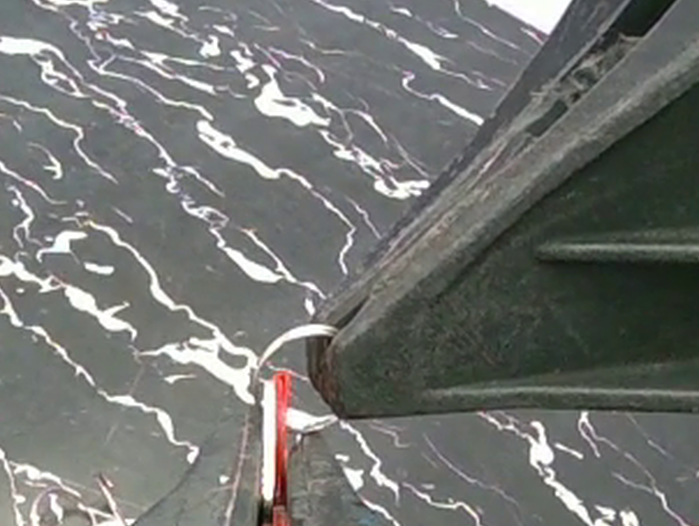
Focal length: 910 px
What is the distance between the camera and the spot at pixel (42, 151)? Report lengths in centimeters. 40.6
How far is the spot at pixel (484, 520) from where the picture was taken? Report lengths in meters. 0.319
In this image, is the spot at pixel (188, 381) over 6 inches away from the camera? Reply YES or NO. YES
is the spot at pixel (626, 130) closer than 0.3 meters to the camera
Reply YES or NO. YES
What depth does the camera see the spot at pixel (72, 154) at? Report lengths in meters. 0.412
